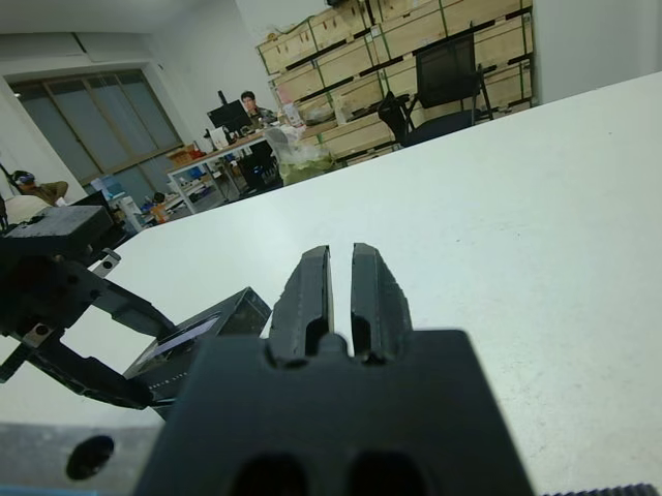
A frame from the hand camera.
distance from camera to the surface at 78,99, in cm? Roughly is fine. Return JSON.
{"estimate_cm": 353}
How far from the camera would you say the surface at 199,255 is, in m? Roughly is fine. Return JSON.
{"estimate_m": 0.49}
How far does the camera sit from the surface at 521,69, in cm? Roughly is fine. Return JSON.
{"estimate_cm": 221}
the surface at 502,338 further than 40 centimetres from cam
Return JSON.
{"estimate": false}
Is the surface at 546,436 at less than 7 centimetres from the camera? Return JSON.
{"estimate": false}
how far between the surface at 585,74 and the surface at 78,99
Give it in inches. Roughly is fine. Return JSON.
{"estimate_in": 197}
